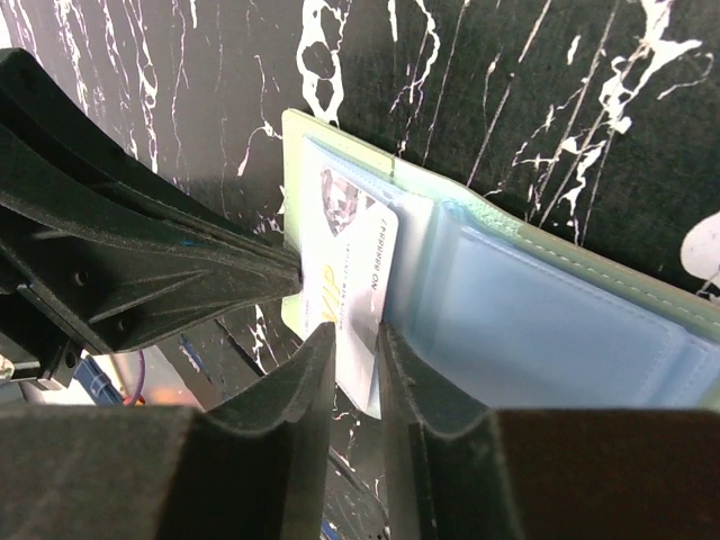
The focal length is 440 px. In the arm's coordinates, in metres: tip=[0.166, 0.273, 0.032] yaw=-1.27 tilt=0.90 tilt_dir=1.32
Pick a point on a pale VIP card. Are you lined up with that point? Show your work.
Pale VIP card: pixel (349, 230)
Going straight down, the gripper lands at: (370, 325)
Gap right in the picture ~ -0.011 m
Gap up in the picture ~ 0.032 m
Picture right, in the arm's axes = (cos(yaw), sin(yaw)) = (cos(-1.27), sin(-1.27)) = (0.296, -0.955)
Picture up, in the arm's axes = (-sin(yaw), cos(yaw)) = (0.955, 0.296)
Move = gap right * picture right + gap up * picture up = -0.011 * (0.296, -0.955) + 0.032 * (0.955, 0.296) = (0.027, 0.020) m
New position = tip + move = (0.166, 0.273) + (0.027, 0.020) = (0.193, 0.293) m
Distance to move = sqrt(0.027**2 + 0.020**2) = 0.034 m
Lined up (within 0.02 m)? 0.034 >= 0.02, so no
